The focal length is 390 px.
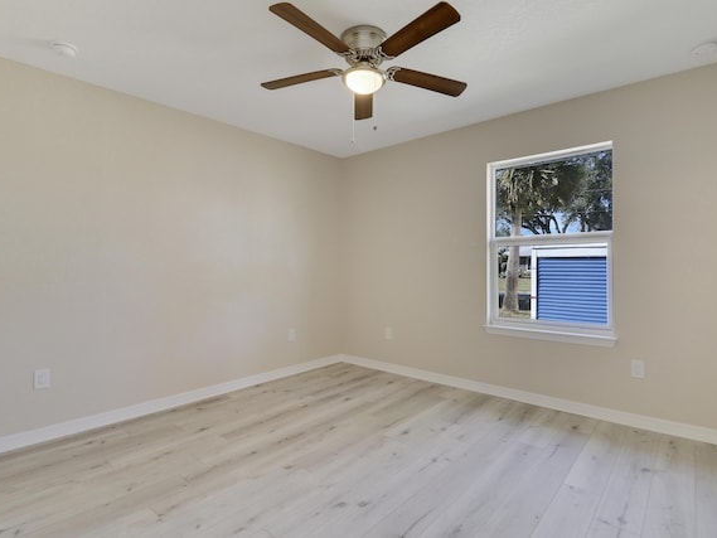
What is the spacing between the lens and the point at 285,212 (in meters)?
4.04

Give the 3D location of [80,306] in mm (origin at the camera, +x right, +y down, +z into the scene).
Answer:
(-1913, 260, 2721)

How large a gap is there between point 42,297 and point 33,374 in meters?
0.49

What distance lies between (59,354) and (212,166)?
1.82m

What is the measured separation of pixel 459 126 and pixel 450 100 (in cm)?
64

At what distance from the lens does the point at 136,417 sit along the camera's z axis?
2937 mm

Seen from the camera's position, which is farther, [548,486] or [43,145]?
[43,145]

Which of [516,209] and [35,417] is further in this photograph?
[516,209]

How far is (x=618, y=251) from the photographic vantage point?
273 cm

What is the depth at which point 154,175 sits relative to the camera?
309 centimetres

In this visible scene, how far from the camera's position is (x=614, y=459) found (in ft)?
7.29

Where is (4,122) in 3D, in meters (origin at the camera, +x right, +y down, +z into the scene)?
(-2.17, -0.90, 2.44)

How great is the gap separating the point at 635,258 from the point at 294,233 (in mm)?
3007

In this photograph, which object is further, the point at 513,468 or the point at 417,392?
the point at 417,392

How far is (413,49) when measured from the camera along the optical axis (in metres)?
2.29

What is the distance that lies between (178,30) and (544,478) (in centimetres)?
312

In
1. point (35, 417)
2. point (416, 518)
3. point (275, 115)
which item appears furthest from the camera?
point (275, 115)

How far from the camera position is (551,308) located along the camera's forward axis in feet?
10.4

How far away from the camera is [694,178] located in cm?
245

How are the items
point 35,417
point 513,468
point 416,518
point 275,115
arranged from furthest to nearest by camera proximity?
point 275,115 > point 35,417 > point 513,468 > point 416,518

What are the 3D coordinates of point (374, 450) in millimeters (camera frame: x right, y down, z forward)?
(103, 1115, 2385)

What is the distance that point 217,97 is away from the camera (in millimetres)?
2977

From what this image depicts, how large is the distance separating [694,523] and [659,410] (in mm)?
1081
